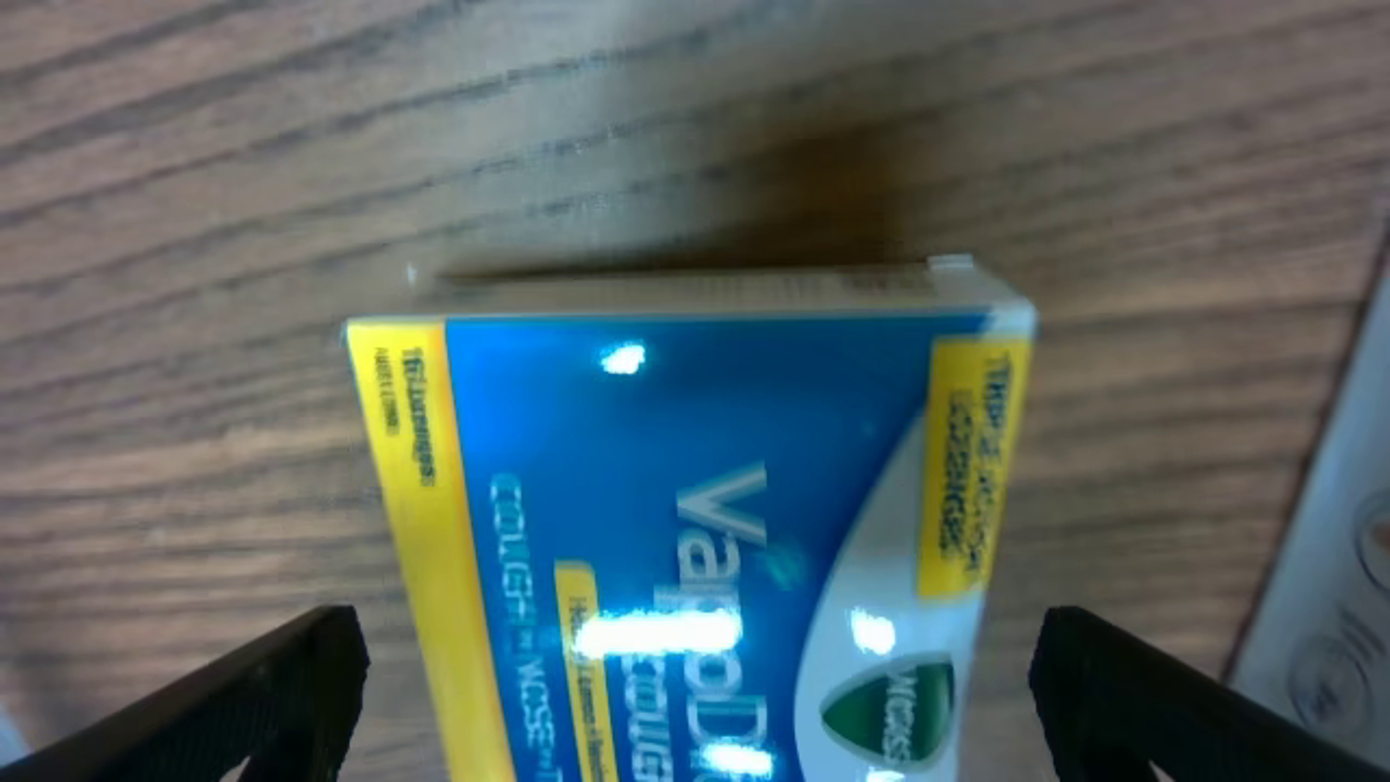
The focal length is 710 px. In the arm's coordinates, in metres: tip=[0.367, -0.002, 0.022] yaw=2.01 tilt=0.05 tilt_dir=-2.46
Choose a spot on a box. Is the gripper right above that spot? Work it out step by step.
Box: at (691, 455)
Spot straight below the gripper: (687, 646)
Error right in the image ≈ 0.000 m
Error up in the image ≈ 0.029 m
Image right, in the arm's axes = (cos(yaw), sin(yaw)) = (cos(2.01), sin(2.01)) = (-0.425, 0.905)
Image up, in the arm's axes = (-sin(yaw), cos(yaw)) = (-0.905, -0.425)
Move = error right * image right + error up * image up = 0.000 * (-0.425, 0.905) + 0.029 * (-0.905, -0.425) = (-0.026, -0.012) m
New position = tip + move = (0.367, -0.002) + (-0.026, -0.012) = (0.341, -0.014) m
Distance to move = sqrt((-0.026)^2 + (-0.012)^2) = 0.029 m
Lined up (within 0.02 m)? 0.029 >= 0.02, so no
